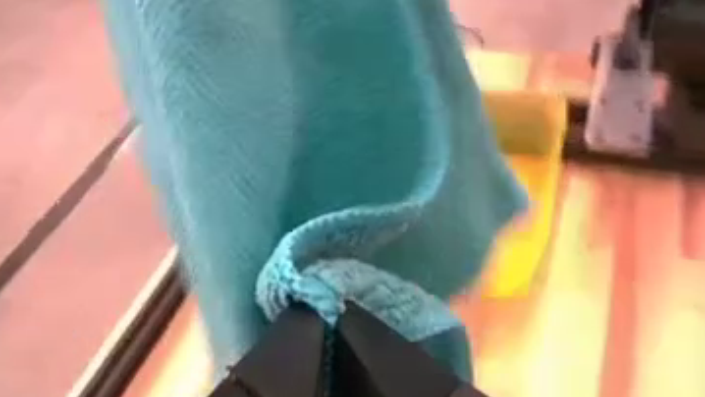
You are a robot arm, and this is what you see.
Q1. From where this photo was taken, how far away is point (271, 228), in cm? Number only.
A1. 13

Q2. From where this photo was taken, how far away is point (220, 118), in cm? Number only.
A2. 12

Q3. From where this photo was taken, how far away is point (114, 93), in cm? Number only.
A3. 245

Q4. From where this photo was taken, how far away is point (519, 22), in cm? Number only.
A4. 249

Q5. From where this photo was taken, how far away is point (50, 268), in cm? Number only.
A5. 178

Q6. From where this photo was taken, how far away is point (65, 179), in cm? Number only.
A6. 207

